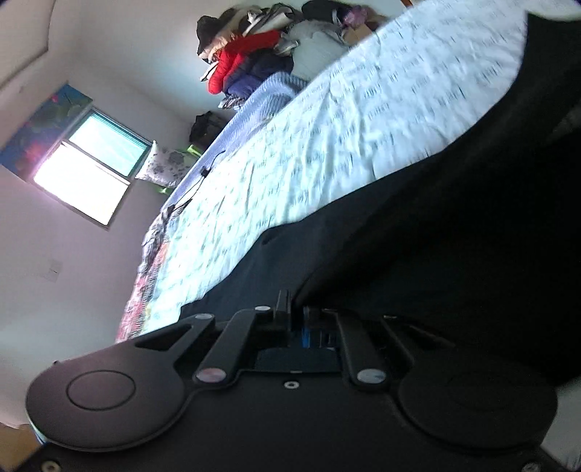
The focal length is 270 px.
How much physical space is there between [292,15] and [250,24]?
0.371m

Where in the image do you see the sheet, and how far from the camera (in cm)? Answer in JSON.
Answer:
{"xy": [327, 145], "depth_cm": 40.1}

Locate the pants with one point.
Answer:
(436, 236)

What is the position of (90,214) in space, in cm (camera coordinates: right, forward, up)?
(-190.7, 203.3, 21.0)

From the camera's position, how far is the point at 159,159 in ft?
7.713

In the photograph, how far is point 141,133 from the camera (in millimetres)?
2563

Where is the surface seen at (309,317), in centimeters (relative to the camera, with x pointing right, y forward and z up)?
(0.6, 9.9, -3.1)

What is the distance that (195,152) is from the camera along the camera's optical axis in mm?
2353

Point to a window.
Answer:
(87, 178)

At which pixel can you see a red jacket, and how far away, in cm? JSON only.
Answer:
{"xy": [236, 62], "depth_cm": 160.5}

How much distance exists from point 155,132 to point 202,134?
0.599m

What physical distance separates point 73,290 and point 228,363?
2.531 m

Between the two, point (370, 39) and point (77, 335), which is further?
point (77, 335)

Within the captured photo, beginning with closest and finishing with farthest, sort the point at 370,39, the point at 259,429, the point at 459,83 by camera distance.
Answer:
the point at 259,429 → the point at 459,83 → the point at 370,39

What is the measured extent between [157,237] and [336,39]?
1.812 m

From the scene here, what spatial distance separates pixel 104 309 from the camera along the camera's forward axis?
6.072 ft

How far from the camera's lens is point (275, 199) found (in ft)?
1.473

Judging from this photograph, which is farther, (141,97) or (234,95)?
(141,97)

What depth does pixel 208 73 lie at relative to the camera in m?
2.001

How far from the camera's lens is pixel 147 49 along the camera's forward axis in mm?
2069

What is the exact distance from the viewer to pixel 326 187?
348 millimetres

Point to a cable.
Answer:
(203, 171)
